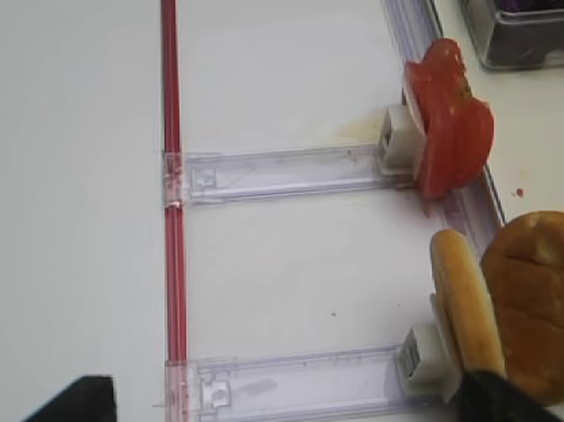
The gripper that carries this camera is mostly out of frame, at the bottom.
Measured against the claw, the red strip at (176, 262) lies left.
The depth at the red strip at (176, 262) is 378 millimetres.
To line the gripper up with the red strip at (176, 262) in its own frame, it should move 60 millimetres left and 65 millimetres down.
